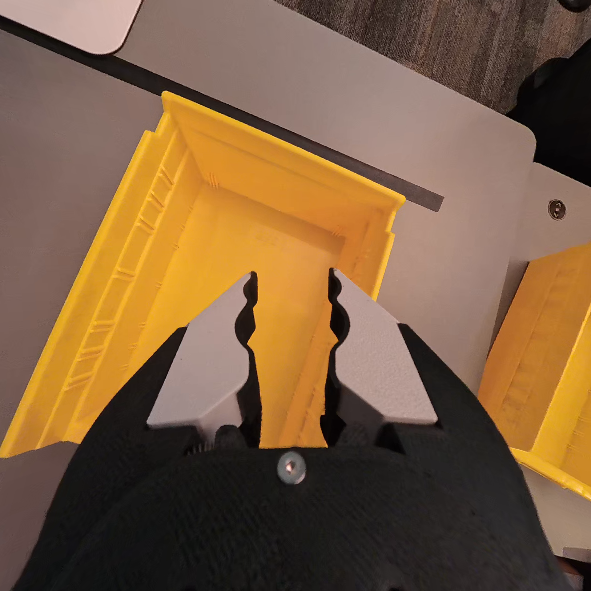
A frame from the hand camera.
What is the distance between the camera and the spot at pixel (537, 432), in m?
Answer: 0.261 meters
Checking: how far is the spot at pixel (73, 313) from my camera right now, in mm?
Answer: 175 millimeters
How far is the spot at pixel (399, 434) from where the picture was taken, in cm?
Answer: 6.0 centimeters
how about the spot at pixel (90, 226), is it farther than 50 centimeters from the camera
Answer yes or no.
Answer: No
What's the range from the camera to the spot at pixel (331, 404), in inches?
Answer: 3.0 inches
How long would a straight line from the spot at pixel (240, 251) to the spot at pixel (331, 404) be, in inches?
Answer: 9.5 inches
